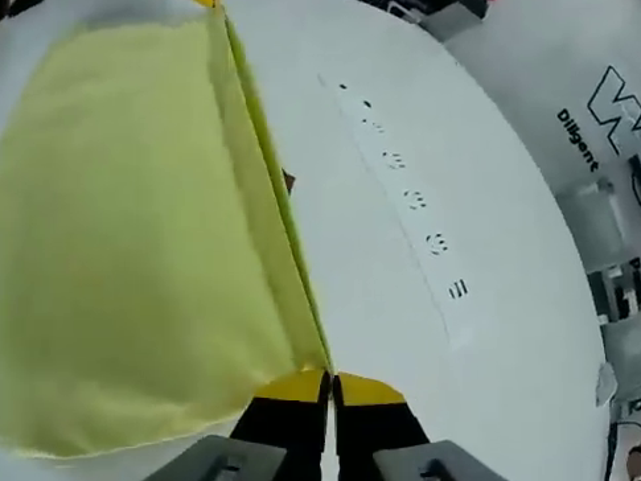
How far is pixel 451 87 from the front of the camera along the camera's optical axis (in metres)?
0.45

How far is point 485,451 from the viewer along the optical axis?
15.3 cm

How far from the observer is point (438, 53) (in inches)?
22.53

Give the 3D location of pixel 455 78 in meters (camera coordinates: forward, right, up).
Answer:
(0.507, 0.306, 0.373)

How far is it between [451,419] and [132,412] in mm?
197

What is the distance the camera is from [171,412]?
3.54 inches

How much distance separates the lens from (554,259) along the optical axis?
1.166 feet

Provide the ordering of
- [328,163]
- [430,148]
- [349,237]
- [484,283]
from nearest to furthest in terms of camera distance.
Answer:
[349,237] < [328,163] < [484,283] < [430,148]

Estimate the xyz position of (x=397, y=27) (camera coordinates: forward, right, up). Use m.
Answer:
(0.535, 0.190, 0.542)

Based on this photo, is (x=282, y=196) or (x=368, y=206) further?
(x=368, y=206)

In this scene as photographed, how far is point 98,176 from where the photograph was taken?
0.12 metres

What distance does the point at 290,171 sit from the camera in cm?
18.4

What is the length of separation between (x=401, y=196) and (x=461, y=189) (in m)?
0.11

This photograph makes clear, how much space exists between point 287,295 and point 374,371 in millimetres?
71

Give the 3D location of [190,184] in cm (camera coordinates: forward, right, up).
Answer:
(13.7, -7.0, 3.1)

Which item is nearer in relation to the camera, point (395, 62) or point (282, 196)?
point (282, 196)

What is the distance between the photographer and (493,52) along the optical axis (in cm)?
158.3

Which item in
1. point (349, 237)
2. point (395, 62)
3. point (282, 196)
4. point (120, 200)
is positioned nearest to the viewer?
point (120, 200)

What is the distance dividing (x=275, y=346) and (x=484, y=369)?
180 millimetres

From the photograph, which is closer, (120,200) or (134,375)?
(134,375)

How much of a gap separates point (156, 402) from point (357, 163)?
0.21 metres

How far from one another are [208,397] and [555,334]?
419mm

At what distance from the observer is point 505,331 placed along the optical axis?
217 millimetres
